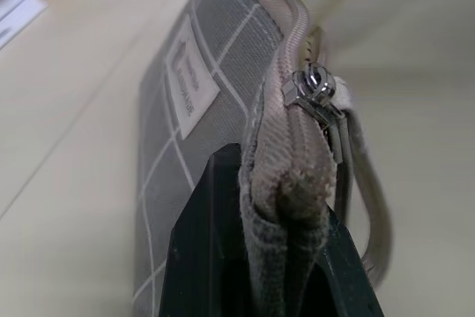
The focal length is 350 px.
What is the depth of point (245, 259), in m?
0.06
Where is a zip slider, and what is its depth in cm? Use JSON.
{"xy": [310, 88], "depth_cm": 6.9}
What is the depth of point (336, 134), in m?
0.07
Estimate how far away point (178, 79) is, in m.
0.16
